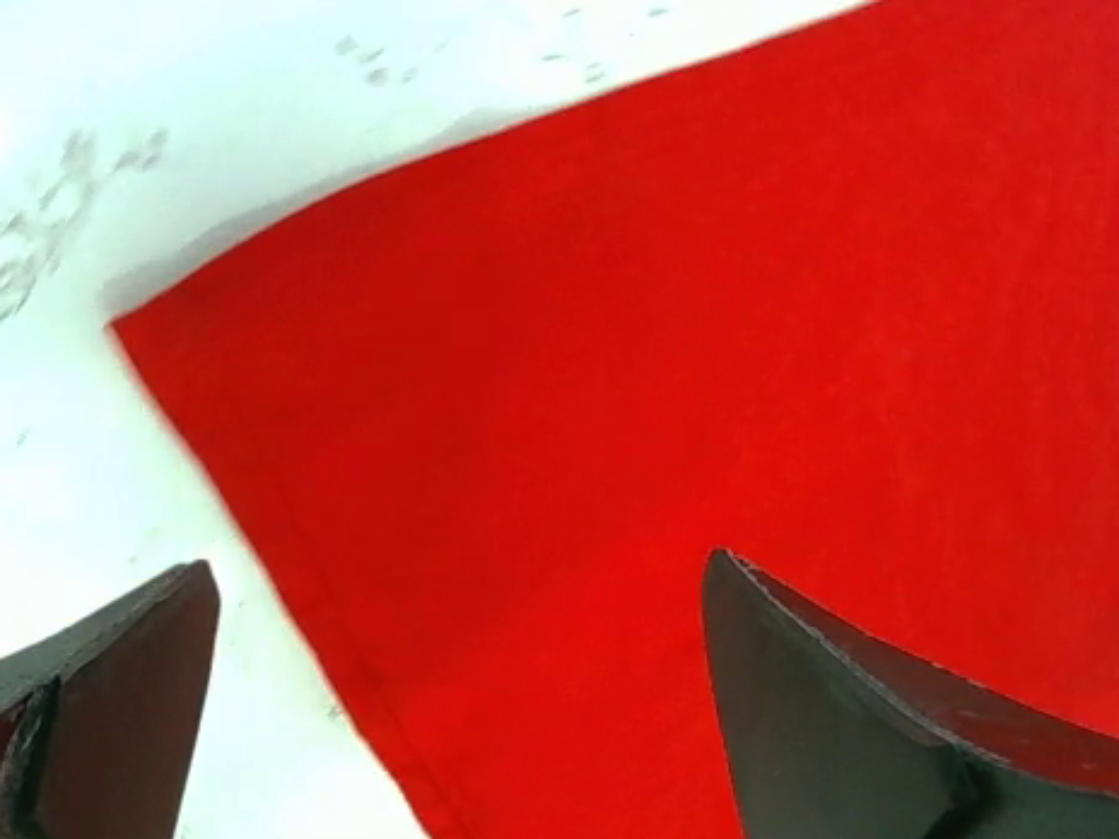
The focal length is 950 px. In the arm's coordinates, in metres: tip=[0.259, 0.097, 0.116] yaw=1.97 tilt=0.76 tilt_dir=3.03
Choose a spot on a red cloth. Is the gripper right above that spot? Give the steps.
Red cloth: pixel (845, 304)
Where the gripper would land: (281, 452)
Error right in the image ~ 0.190 m
Error up in the image ~ 0.033 m
Image right, in the arm's axes = (cos(yaw), sin(yaw)) = (cos(1.97), sin(1.97)) = (-0.389, 0.921)
Image up, in the arm's axes = (-sin(yaw), cos(yaw)) = (-0.921, -0.389)
Move = error right * image right + error up * image up = 0.190 * (-0.389, 0.921) + 0.033 * (-0.921, -0.389) = (-0.104, 0.162) m
Goal = tip + move = (0.259, 0.097) + (-0.104, 0.162) = (0.155, 0.259) m
Length of the move = sqrt((-0.104)**2 + 0.162**2) = 0.193 m
Lined up (within 0.02 m)? 0.193 >= 0.02, so no
